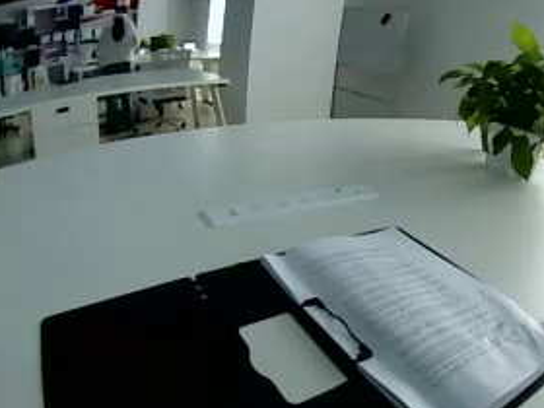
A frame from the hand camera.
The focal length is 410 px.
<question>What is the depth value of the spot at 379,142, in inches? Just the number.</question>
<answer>41.7</answer>
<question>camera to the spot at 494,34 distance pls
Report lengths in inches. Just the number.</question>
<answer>95.4</answer>
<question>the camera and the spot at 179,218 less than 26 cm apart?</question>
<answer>No</answer>
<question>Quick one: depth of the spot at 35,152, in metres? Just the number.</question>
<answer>2.099</answer>
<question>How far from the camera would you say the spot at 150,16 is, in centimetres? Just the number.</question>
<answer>681.1</answer>
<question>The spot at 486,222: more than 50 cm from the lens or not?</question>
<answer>Yes</answer>
